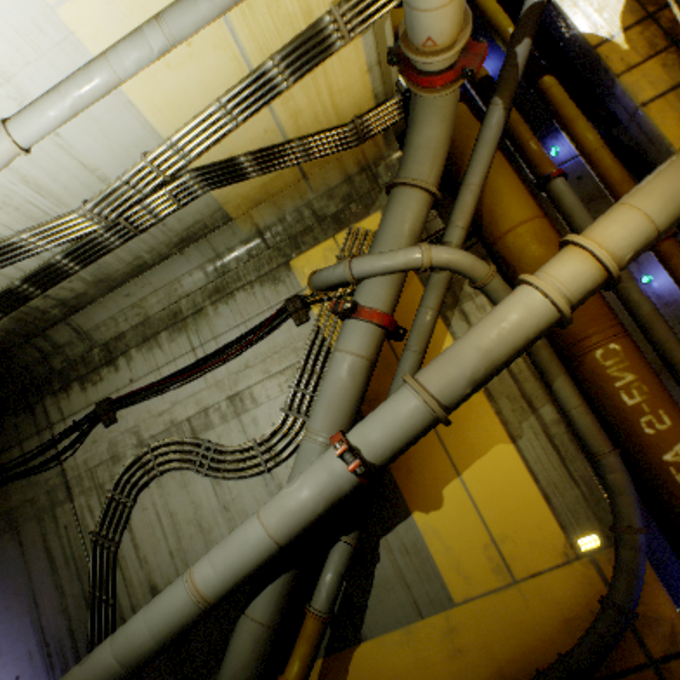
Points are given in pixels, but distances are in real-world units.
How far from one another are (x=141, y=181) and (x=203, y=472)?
3.55 m

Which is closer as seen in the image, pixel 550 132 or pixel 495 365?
pixel 495 365

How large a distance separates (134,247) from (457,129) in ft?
13.6

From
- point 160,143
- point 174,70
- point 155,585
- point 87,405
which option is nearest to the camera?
point 174,70

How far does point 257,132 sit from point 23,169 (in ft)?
7.85

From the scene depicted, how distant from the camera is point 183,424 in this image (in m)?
7.07

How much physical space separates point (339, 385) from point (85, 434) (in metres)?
3.79

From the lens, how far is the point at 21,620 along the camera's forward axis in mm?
6846

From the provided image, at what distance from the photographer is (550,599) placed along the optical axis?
19.4 feet

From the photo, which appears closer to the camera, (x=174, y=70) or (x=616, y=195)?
(x=174, y=70)

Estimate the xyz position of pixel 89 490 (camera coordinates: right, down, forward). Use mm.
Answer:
(-3450, 2062, 7098)

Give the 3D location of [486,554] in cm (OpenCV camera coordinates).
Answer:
(151, 229, 611)

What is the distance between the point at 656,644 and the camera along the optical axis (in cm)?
569

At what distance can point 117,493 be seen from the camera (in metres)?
6.91

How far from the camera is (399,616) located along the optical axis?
20.0ft

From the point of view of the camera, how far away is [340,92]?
6042 mm

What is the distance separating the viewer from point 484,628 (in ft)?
19.5

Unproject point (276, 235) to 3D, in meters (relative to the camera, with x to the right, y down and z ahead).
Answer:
(-0.89, -1.38, 7.41)

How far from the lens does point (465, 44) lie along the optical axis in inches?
221

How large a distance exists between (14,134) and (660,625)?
24.0 feet

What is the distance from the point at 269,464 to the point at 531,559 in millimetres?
2993

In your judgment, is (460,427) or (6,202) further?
(460,427)

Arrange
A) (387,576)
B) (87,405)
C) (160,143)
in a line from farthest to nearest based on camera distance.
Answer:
1. (87,405)
2. (387,576)
3. (160,143)
